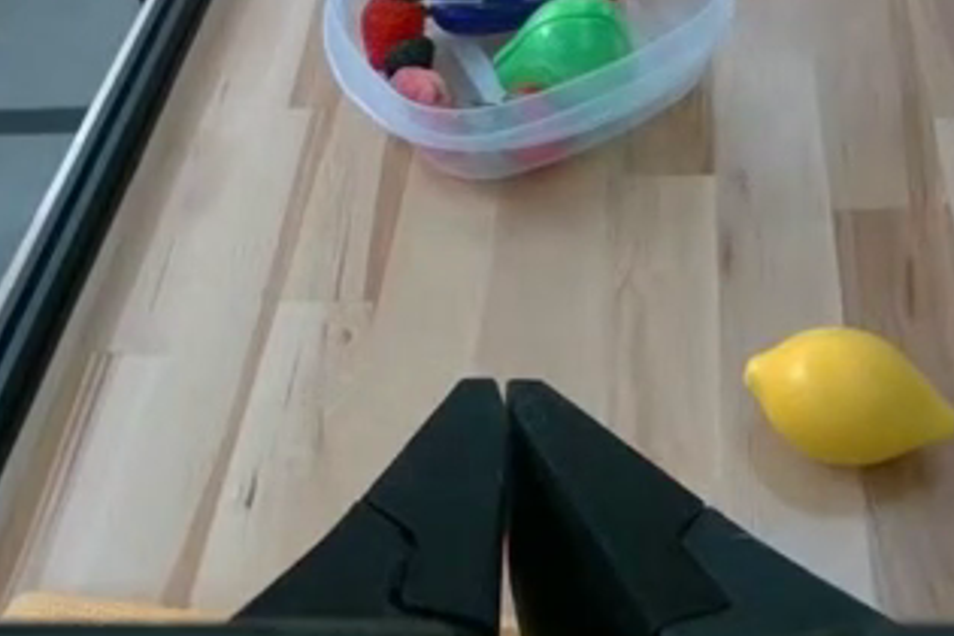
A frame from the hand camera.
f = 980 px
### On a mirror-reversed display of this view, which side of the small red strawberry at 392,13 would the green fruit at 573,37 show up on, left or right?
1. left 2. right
1. left

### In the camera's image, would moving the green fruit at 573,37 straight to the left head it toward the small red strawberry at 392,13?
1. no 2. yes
2. yes

